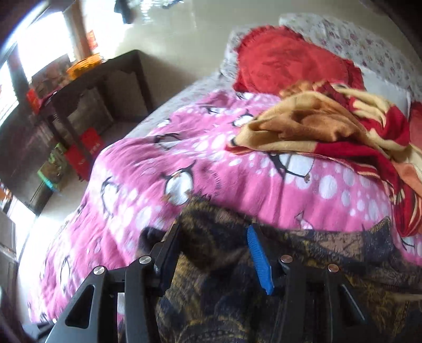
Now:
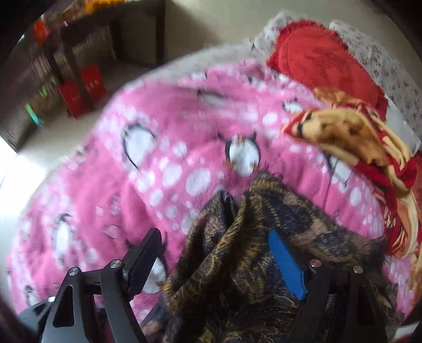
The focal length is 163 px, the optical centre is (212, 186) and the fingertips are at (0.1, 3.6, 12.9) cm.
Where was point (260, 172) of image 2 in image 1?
[192, 197]
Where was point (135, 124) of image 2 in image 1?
[106, 181]
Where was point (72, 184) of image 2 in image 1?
[71, 234]
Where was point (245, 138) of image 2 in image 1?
[182, 170]
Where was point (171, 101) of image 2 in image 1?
[129, 156]
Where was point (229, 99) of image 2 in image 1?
[186, 136]
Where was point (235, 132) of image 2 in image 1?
[177, 166]
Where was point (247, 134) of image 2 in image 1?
[188, 164]
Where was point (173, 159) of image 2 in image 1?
[129, 203]
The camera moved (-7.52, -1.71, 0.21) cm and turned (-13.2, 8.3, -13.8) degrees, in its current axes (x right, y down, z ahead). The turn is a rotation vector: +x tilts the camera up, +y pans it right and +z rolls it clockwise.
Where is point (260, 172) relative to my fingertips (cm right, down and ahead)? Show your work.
Same point in image 1: (192, 197)
Lens distortion: small
With the camera's turn undone = (192, 197) rotated by (13.2, -8.3, 13.8) degrees = (170, 151)
Disparity in x = 170 - 260 = -90 px
Pixels from centre = 170 - 212 = -42 px
Depth = (focal length * move right - pixels from centre * move ahead) / disparity = (163 * (-7.52) - (-42) * 0.21) / (-90) = (-1225.76 - (-8.82)) / (-90) = -1216.94 / (-90) = 13.5 cm
Right of the camera ~ 4.2 cm
Down from the camera ~ -1.2 cm
From the fingertips = (right, down, depth) - fingertips = (4.2, -1.2, 13.5) - (0.1, 3.6, 12.9) = (4.1, -4.8, 0.6) cm
If I closed now, would that point be between the fingertips? no
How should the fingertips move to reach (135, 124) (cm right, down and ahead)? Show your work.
Same point in image 1: (106, 181)
Lens distortion: too large to triangulate
Depth ~ 15.5 cm
Right of the camera ~ -8.4 cm
Down from the camera ~ -6.8 cm
From the fingertips = (right, down, depth) - fingertips = (-8.4, -6.8, 15.5) - (0.1, 3.6, 12.9) = (-8.5, -10.4, 2.6) cm
If I closed now, would that point be between the fingertips? no
